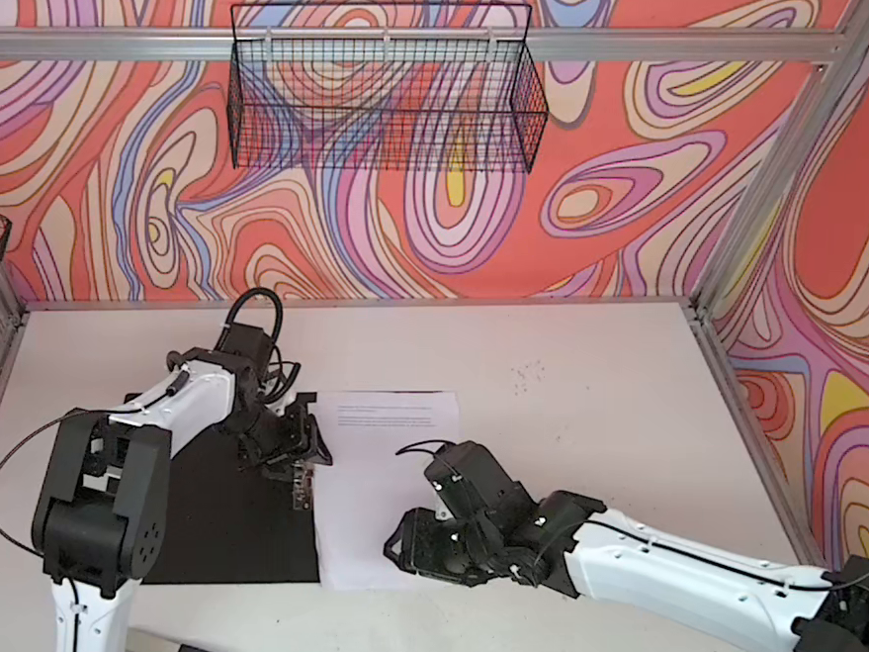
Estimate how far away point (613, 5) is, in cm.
91.9
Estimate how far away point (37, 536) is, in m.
0.592
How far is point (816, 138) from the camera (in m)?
1.013
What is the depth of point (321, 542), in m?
0.941
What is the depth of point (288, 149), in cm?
106.1
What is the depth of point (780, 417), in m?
1.085
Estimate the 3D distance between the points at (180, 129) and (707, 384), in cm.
88.9
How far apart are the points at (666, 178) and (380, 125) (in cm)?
45.4
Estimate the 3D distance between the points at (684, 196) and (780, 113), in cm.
16.5
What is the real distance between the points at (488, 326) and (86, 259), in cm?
68.0
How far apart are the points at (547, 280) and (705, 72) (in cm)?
39.4
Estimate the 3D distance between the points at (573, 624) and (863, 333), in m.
0.510
